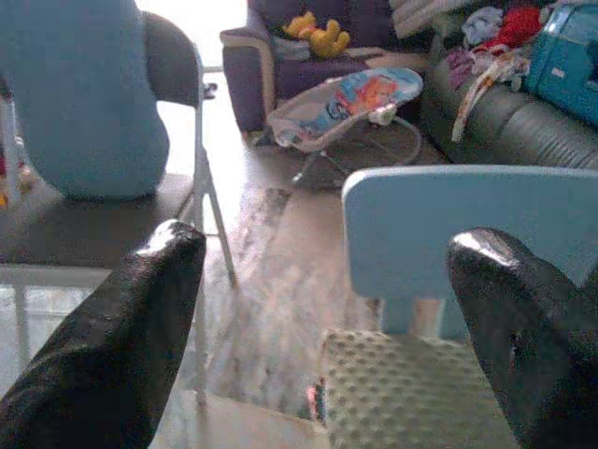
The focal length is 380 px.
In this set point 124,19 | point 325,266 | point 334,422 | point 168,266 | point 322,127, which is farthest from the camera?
point 322,127

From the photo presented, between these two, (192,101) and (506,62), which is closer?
(192,101)

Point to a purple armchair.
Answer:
(293, 75)

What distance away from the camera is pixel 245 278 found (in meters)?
1.16

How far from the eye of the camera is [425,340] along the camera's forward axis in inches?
21.40

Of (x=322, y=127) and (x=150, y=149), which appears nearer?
(x=150, y=149)

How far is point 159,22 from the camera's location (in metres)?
0.72

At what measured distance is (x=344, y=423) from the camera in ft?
1.46

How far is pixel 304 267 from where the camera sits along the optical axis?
1206mm

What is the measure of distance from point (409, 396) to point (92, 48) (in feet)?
2.48

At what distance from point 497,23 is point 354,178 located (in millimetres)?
1377

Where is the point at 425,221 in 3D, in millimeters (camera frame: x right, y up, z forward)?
(154, 7, 476)

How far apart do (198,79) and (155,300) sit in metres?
0.77

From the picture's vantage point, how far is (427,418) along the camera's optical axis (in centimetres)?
44.2

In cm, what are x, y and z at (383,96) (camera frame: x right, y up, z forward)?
(34.1, 54.7, 159.7)

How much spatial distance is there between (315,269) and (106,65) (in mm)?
781

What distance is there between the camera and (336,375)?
49.7 centimetres

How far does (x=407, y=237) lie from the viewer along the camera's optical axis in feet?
1.59
